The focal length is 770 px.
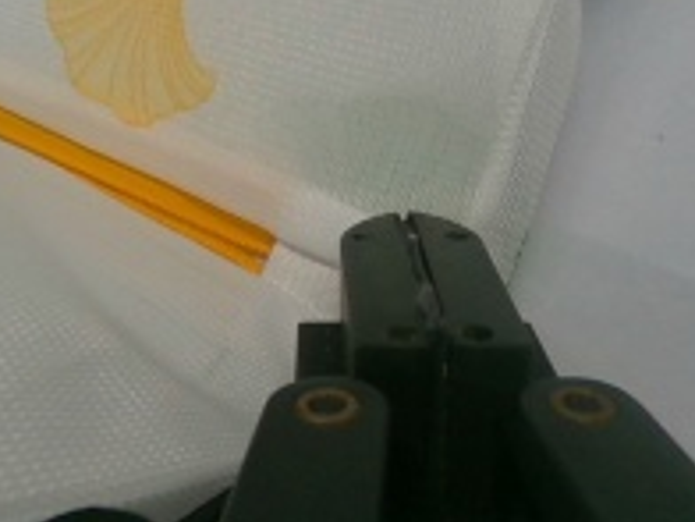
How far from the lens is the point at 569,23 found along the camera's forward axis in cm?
10.7

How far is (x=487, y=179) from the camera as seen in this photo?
101 mm

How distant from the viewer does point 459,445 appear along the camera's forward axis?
0.071 meters

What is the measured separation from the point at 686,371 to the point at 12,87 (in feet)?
0.437

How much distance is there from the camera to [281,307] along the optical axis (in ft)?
0.351

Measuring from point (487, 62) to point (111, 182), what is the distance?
6.9cm

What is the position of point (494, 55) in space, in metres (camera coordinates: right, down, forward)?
(0.020, -0.029, 0.107)

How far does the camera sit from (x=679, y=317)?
3.96 inches

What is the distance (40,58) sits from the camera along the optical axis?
0.153 meters

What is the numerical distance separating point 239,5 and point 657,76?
0.069 meters

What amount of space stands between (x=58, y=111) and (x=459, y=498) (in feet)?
0.362

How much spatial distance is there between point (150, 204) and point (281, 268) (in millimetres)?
32

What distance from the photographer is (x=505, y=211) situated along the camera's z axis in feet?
0.323

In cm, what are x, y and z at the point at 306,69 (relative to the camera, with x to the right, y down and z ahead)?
(-0.6, -3.0, 11.9)

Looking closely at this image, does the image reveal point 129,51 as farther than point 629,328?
Yes

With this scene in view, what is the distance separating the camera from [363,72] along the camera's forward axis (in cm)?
11.5

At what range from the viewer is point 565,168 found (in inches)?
4.09

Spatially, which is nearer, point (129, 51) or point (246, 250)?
point (246, 250)

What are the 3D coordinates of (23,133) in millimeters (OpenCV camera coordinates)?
(-64, -25, 151)
